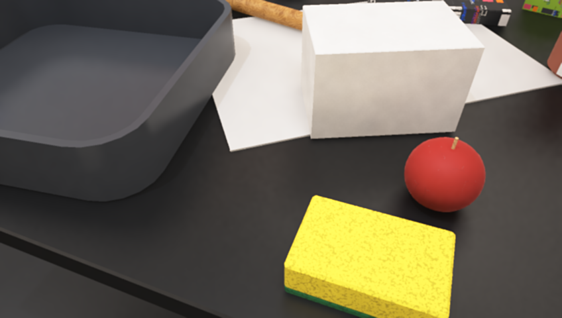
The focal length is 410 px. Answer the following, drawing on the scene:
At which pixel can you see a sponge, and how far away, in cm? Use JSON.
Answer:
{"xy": [370, 263], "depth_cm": 26.9}

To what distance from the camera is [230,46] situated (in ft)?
1.66

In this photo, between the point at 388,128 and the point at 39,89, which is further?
the point at 39,89

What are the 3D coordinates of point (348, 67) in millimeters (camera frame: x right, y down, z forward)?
(59, -80, 357)

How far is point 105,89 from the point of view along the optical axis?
18.65 inches

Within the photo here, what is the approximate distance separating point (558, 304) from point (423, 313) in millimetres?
111

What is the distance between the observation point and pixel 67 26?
59.3 centimetres

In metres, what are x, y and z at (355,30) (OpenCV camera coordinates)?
(0.068, -0.118, 0.377)

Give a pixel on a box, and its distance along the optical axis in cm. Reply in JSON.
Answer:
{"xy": [386, 68], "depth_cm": 36.0}

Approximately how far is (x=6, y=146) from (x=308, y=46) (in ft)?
0.89

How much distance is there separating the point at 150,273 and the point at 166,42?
1.163 ft

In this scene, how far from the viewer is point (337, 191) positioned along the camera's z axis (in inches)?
14.20

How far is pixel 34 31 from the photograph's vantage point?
1.914ft

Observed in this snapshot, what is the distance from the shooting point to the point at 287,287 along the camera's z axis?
287 millimetres

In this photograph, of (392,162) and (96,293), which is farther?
(96,293)

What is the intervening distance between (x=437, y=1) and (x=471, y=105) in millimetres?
118

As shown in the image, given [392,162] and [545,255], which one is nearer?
[545,255]

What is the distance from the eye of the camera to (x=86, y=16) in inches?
22.86

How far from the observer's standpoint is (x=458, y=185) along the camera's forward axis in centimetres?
30.6
